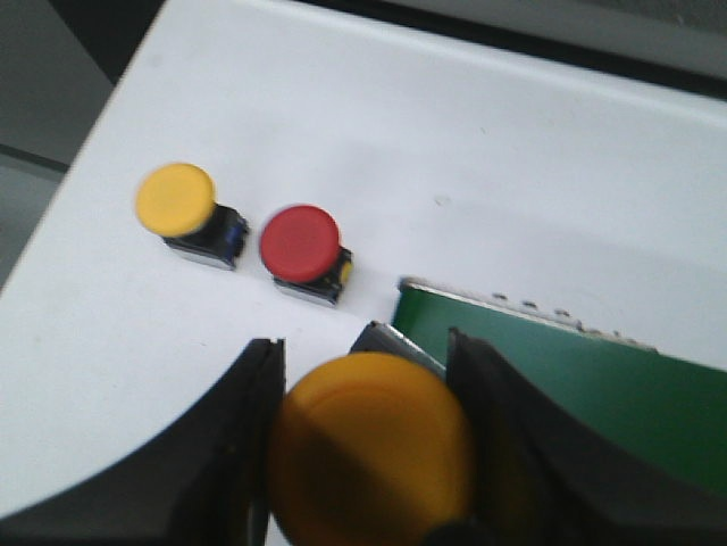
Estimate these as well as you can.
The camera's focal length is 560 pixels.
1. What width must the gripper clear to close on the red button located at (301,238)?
around 3.6 centimetres
